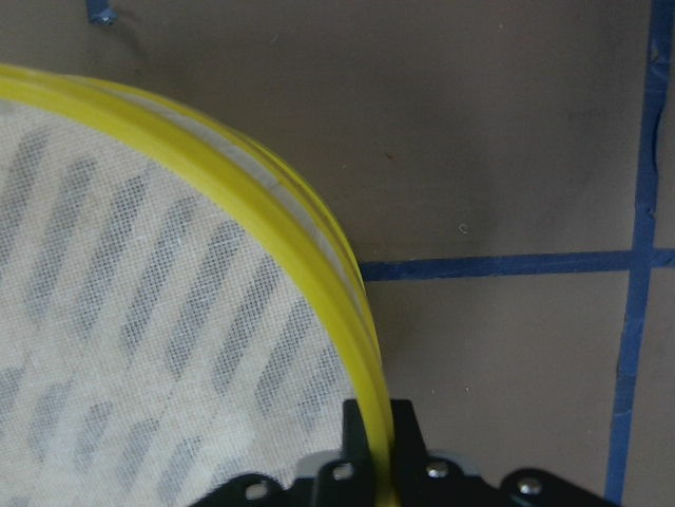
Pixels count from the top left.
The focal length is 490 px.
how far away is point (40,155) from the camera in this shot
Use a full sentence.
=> The range from the camera to point (40,155) is 14.1 cm.
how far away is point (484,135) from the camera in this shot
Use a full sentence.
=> The range from the camera to point (484,135) is 22.3 cm.
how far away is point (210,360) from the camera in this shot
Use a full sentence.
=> The range from the camera to point (210,360) is 15.8 cm.
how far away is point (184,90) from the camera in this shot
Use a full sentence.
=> The range from the camera to point (184,90) is 22.2 cm.
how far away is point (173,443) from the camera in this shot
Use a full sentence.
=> The range from the camera to point (173,443) is 16.6 cm.
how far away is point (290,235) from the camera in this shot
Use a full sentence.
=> The range from the camera to point (290,235) is 11.2 cm.
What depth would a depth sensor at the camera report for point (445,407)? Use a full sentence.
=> In camera coordinates, point (445,407) has a depth of 26.1 cm.
